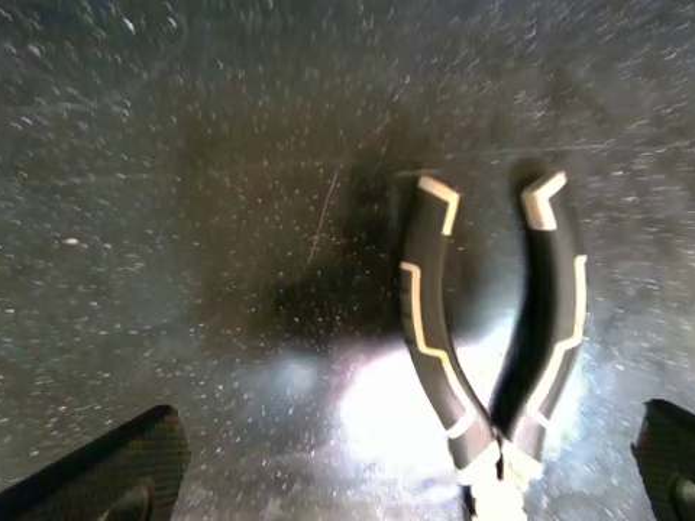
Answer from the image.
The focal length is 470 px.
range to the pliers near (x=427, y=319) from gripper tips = 1.9 inches.
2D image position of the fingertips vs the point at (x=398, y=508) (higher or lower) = Higher.
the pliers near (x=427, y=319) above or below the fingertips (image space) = Above.
